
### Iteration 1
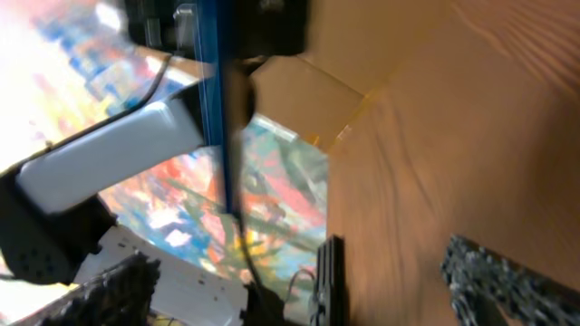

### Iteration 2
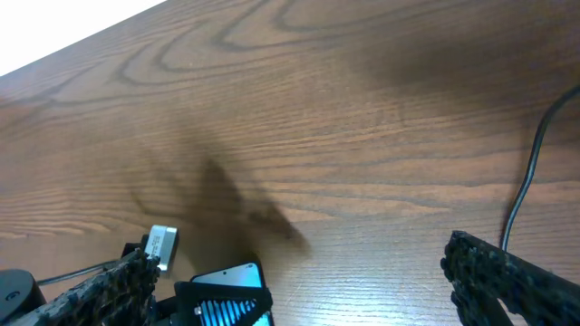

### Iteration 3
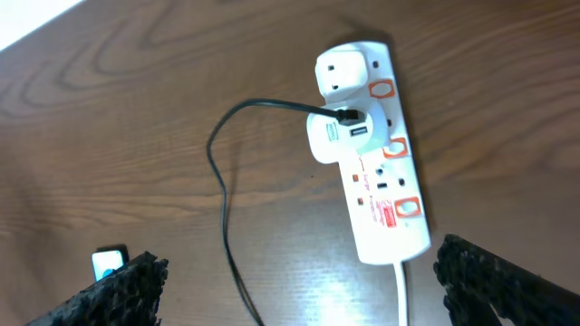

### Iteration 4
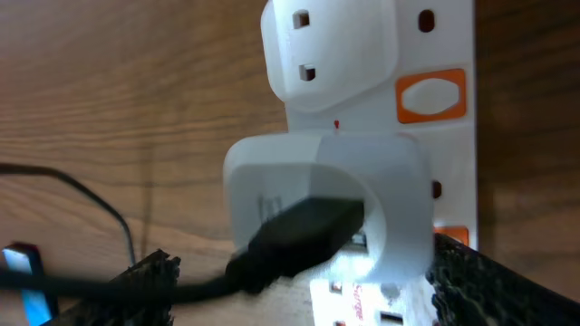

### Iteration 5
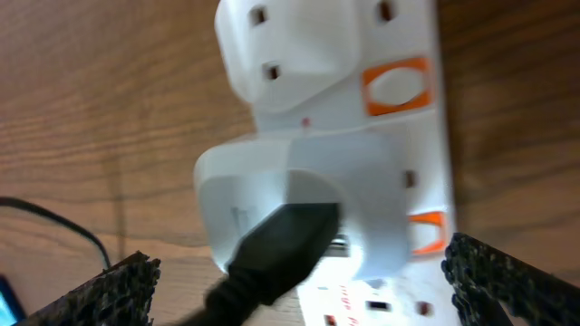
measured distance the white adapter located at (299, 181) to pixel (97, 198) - 19 cm
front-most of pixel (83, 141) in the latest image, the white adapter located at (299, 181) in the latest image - The white adapter located at (299, 181) in the latest image
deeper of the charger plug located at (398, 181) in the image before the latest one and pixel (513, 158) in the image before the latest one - Pixel (513, 158) in the image before the latest one
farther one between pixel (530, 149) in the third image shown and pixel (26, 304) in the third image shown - Pixel (26, 304) in the third image shown
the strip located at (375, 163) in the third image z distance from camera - 27 cm
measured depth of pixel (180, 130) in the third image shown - 39 cm
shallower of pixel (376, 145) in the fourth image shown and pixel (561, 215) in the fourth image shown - Pixel (376, 145) in the fourth image shown
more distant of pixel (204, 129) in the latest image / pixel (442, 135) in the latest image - Pixel (204, 129) in the latest image
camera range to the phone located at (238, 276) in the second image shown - 32 cm
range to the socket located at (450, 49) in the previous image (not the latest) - 9 cm
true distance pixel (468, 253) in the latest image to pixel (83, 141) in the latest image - 22 cm
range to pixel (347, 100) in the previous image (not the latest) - 10 cm
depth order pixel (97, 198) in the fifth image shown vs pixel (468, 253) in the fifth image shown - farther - Pixel (97, 198) in the fifth image shown
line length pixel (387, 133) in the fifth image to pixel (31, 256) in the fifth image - 34 cm
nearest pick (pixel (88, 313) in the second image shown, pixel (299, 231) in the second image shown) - Pixel (88, 313) in the second image shown
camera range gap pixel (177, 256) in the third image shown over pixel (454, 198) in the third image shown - 13 cm
